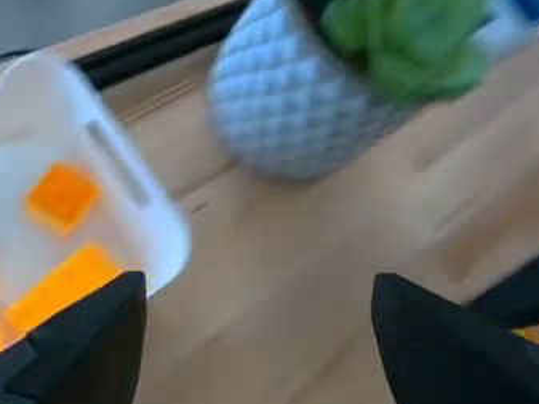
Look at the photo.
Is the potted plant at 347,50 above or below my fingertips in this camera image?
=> above
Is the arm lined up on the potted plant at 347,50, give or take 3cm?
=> no
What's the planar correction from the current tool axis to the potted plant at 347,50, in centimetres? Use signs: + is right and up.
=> 5.7, 4.1
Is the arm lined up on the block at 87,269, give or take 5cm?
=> no
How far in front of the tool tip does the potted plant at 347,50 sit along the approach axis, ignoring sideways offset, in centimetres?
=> 19.2
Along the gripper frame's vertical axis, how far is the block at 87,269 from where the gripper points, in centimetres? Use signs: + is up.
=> -7.9
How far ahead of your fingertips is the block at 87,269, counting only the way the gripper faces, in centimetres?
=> 17.1
